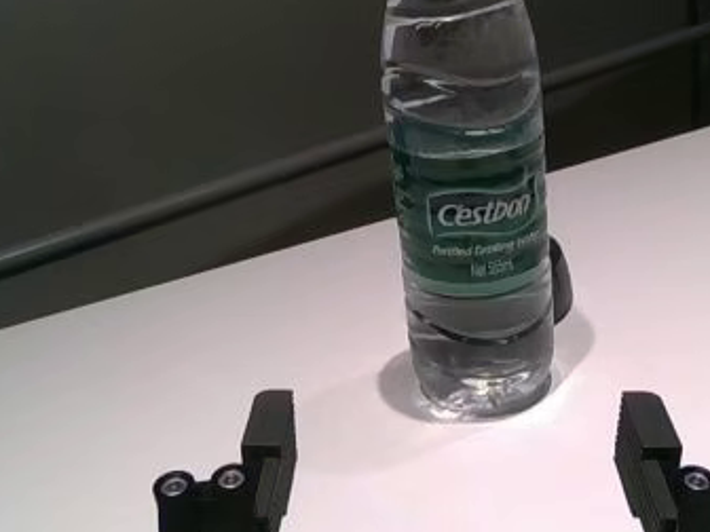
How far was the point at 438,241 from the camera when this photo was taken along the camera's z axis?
0.333 metres

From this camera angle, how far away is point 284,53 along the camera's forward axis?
1.008 meters

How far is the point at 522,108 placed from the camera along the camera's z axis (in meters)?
0.313

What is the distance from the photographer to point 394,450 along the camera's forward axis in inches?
14.24

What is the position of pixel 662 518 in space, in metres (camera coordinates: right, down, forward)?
(0.053, 0.043, 0.142)

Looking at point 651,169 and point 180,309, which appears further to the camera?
point 651,169

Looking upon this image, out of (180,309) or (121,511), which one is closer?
(121,511)

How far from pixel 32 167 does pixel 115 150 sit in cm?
8.8

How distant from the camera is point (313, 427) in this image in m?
0.385

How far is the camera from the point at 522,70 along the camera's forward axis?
31.0 cm

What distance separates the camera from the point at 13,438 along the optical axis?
0.413 meters

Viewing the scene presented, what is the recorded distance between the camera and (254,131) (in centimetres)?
102.5

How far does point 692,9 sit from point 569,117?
32.9 centimetres

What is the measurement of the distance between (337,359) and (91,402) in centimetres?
12.4

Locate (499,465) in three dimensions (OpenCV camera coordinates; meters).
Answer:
(0.059, 0.081, 0.343)

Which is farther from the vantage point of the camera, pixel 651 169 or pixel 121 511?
pixel 651 169

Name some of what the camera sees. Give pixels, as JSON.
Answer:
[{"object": "tall clear water bottle", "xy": [472, 140]}]

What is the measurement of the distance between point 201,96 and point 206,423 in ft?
2.111
